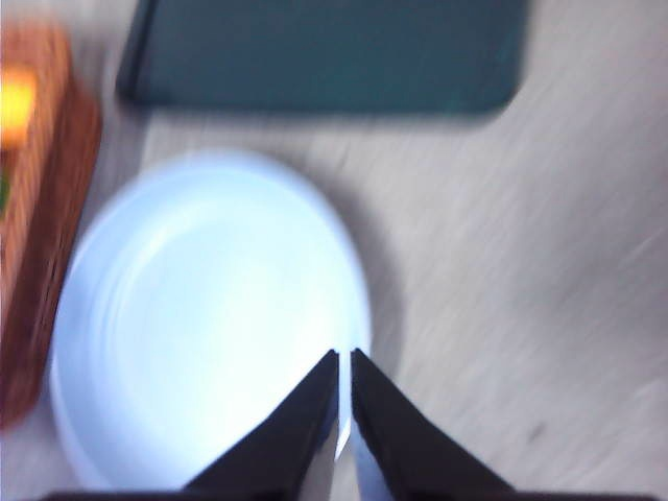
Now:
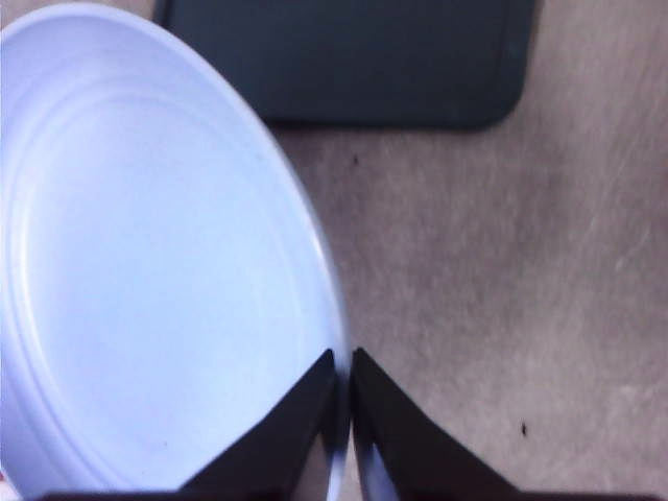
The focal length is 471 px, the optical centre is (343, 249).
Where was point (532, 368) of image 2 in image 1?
[541, 369]
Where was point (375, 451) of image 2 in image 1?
on the gripper
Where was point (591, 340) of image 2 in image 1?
[604, 337]
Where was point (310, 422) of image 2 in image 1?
on the gripper
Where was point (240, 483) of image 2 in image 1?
on the gripper
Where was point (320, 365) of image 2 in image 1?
on the gripper
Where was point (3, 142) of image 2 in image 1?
out of view
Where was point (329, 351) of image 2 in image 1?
on the gripper
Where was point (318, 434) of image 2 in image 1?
on the gripper
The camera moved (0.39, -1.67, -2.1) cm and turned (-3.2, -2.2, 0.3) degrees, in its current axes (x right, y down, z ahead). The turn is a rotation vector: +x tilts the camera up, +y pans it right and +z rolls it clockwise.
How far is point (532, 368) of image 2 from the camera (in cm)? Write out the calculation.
In image 1: (541, 369)
Lens distortion: small
With the camera's turn undone = (541, 369) rotated by (3.2, 2.2, -0.3) degrees = (561, 342)
Disparity in x = 561 - 532 = 29 px
Pixels from centre = 561 - 343 = 218 px
Depth = (focal length * move right - pixels from centre * move ahead) / disparity = (471 * 0.39 - 218 * (-2.1)) / 29 = (183.69 - (-457.8)) / 29 = 641.49 / 29 = 22.1 cm
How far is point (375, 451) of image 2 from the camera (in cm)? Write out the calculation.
In image 1: it moves with the camera, so can't triangulate
Depth ≈ 8.0 cm
